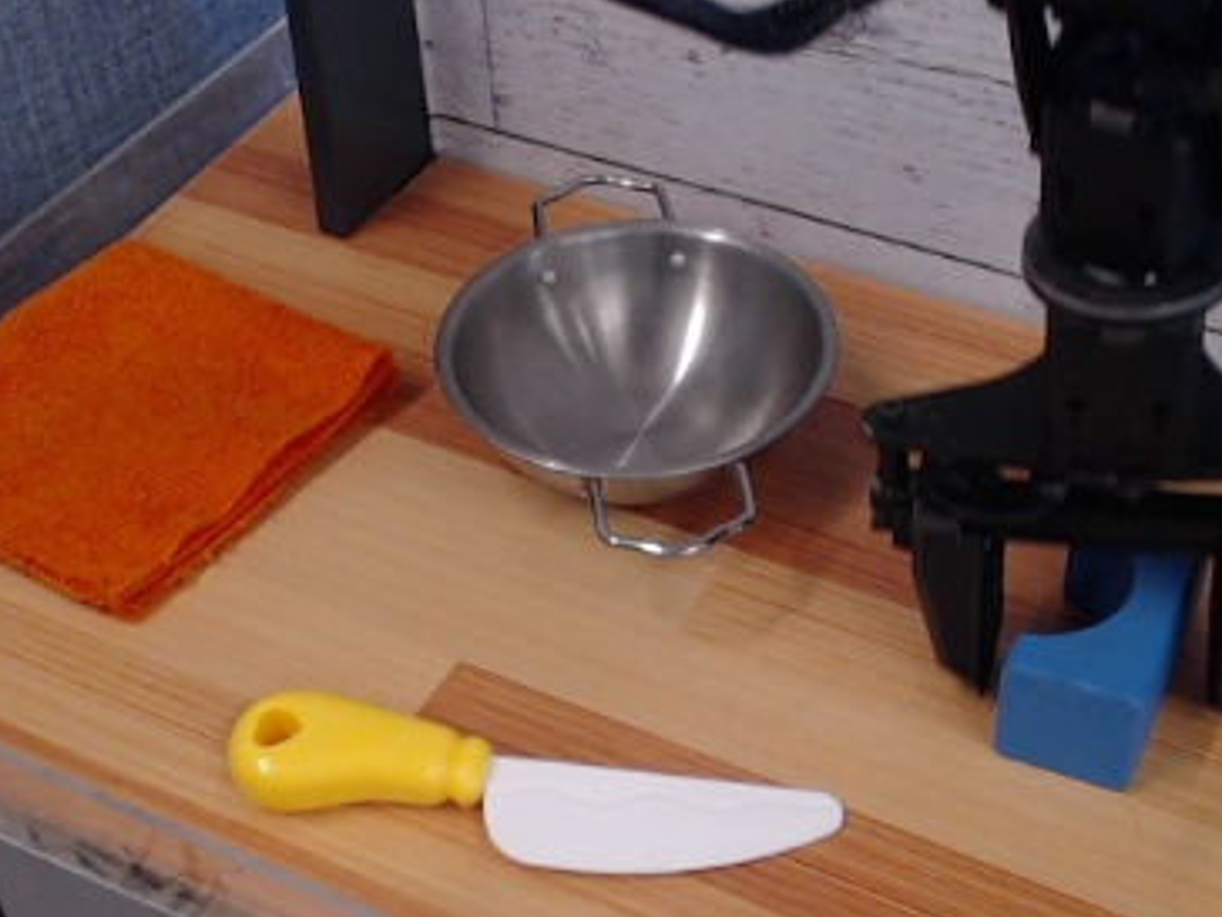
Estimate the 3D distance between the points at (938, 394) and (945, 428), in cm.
1.1
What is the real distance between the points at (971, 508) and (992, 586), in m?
0.029
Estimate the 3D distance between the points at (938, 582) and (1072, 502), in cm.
3.2
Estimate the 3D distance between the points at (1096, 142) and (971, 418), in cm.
7.6
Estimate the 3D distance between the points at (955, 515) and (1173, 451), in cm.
4.7
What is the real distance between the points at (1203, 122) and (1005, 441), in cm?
8.4
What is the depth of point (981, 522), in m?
0.418
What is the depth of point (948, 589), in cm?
42.7
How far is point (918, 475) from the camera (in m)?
0.430
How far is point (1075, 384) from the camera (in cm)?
38.7
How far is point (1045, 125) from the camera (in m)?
0.357
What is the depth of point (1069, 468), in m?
0.401
